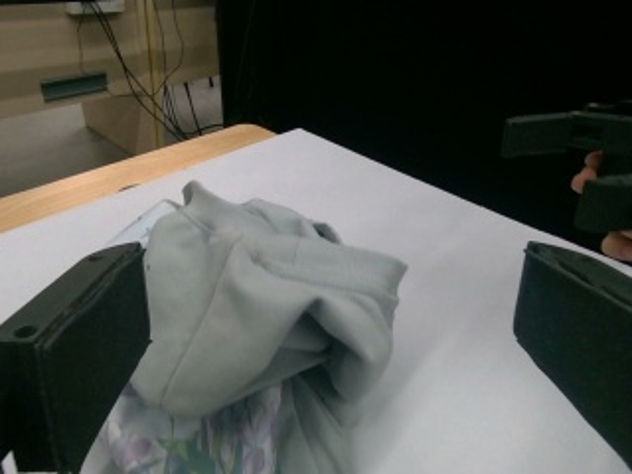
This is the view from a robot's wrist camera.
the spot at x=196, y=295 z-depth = 19.7 centimetres
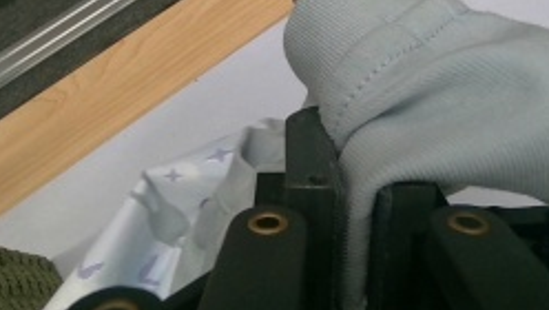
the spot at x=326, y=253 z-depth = 8.2 centimetres
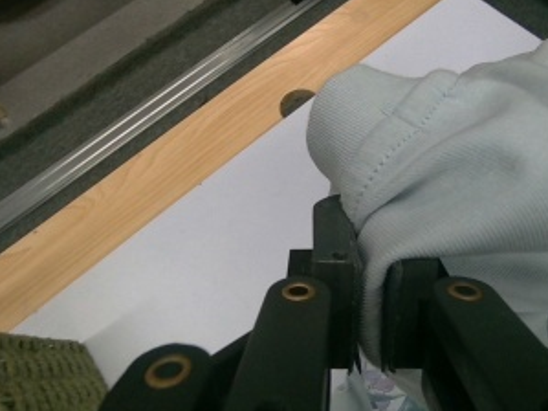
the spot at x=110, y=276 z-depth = 40.9 centimetres
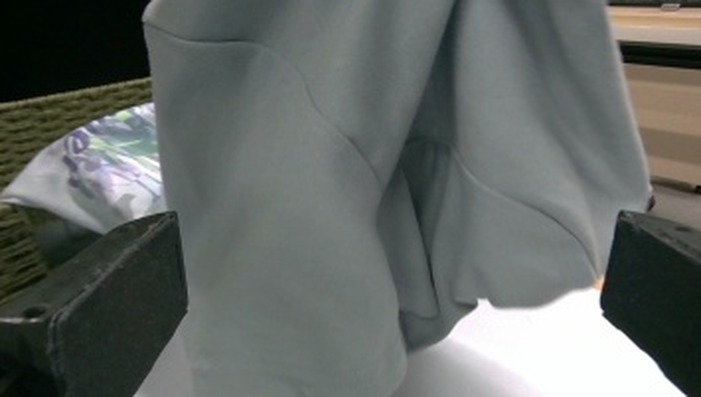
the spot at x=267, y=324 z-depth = 18.1 centimetres
